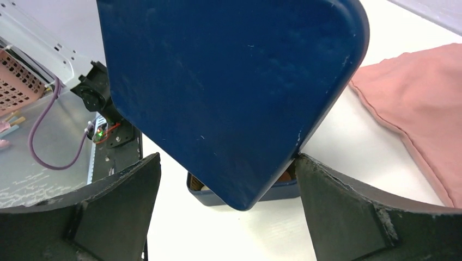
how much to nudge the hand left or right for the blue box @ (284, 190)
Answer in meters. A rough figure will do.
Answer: 0.08 right
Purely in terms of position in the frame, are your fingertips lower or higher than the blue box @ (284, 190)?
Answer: Higher.
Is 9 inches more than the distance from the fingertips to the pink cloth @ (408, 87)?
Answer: No.
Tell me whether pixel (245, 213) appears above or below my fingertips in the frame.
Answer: Below.
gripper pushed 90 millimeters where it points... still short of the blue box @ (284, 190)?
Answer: No.
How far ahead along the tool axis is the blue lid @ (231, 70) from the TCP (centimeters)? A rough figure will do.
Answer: 3
